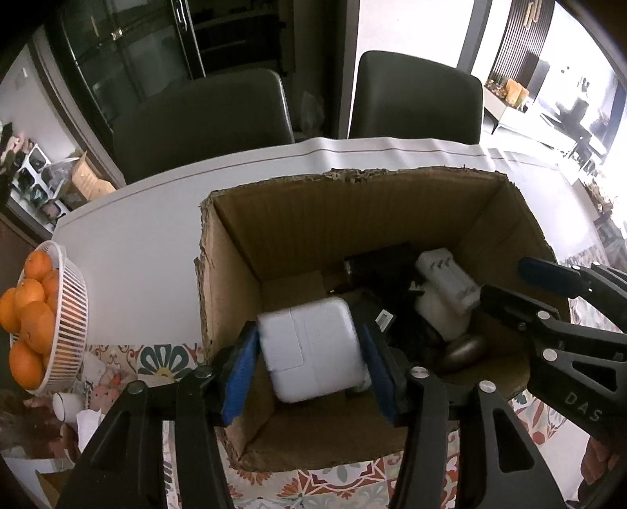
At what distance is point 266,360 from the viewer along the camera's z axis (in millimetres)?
97

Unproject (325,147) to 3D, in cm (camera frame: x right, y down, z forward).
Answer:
(2.3, -19.2, 35.6)

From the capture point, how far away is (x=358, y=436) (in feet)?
0.335

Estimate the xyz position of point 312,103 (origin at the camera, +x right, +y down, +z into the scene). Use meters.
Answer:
(0.010, -0.992, 1.231)

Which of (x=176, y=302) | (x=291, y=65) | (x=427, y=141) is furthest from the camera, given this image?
(x=291, y=65)

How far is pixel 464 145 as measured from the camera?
37.9 centimetres

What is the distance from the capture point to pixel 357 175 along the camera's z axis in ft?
0.440

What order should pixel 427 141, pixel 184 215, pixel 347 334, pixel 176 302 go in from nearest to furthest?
1. pixel 347 334
2. pixel 176 302
3. pixel 184 215
4. pixel 427 141

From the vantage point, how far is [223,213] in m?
0.140

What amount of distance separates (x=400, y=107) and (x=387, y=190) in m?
0.495

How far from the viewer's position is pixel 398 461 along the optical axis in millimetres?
184

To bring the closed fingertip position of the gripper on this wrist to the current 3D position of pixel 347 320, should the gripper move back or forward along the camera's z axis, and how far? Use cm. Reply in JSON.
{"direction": "back", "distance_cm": 2.7}

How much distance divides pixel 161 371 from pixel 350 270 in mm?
246

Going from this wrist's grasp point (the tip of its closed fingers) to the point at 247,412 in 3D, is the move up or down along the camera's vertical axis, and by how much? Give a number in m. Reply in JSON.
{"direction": "down", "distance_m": 0.048}

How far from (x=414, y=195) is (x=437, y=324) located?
12.6cm

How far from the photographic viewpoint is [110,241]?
0.299m

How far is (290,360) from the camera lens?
9.6 cm

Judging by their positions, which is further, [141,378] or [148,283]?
[148,283]

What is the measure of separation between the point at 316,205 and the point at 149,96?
139.8cm

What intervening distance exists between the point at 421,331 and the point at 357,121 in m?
0.509

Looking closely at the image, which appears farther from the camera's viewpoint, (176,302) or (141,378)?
(176,302)

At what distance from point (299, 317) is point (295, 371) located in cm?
2.4

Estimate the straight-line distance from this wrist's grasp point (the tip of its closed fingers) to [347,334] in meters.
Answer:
0.034

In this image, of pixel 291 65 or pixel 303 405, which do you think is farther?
pixel 291 65

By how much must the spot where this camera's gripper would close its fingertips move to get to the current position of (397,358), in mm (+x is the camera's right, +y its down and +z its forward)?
(34, 1, -46)

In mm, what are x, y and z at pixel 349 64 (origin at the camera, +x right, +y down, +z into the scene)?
(179, -940, 821)

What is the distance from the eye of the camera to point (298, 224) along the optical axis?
0.169m
